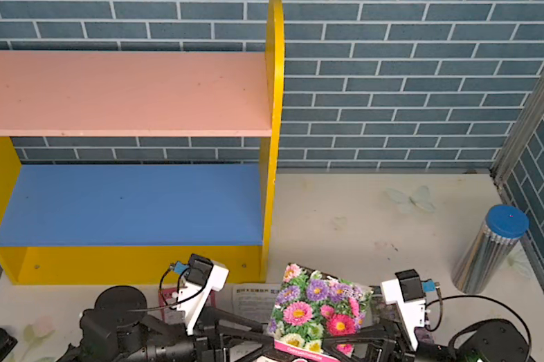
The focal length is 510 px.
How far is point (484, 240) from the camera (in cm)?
91.2
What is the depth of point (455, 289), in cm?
103.0
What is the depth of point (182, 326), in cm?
62.9
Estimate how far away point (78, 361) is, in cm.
60.7
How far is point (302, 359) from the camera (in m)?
0.658
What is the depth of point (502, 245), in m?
0.898
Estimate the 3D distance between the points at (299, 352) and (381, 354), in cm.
10.2
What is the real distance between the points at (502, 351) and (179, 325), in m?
0.369
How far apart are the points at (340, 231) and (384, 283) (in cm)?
51.9
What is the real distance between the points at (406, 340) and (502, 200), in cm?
79.9
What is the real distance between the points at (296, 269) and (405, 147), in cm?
70.2
